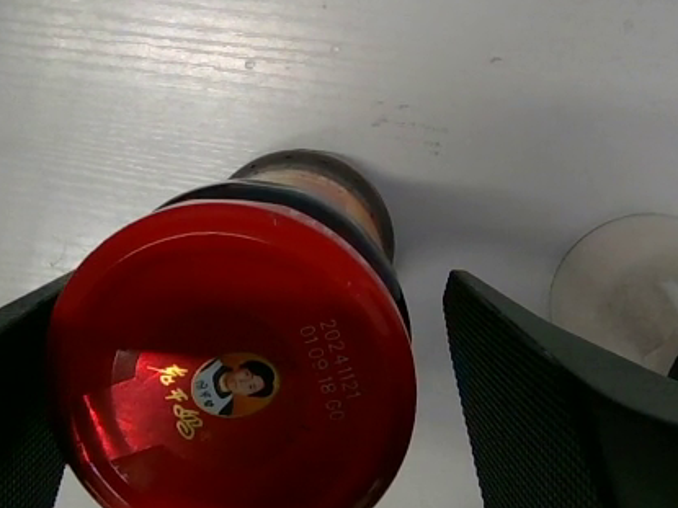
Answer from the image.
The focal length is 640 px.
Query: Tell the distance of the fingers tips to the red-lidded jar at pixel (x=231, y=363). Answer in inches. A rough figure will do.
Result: 2 inches
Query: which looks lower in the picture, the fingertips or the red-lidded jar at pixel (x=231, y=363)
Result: the red-lidded jar at pixel (x=231, y=363)
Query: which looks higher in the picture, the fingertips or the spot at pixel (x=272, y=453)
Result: the fingertips
